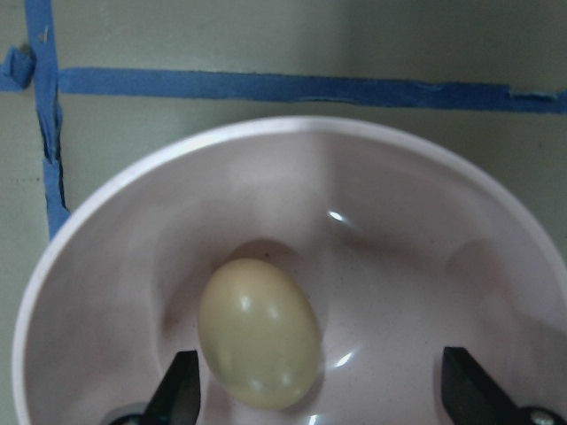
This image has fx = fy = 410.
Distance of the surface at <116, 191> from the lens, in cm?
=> 9.2 cm
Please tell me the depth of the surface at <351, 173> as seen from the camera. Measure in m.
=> 0.135 m
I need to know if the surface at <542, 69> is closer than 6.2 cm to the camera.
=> Nope
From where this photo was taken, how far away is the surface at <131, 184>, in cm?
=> 9.2 cm
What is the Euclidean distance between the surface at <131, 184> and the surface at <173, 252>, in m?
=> 0.064 m
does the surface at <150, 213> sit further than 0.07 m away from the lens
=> Yep
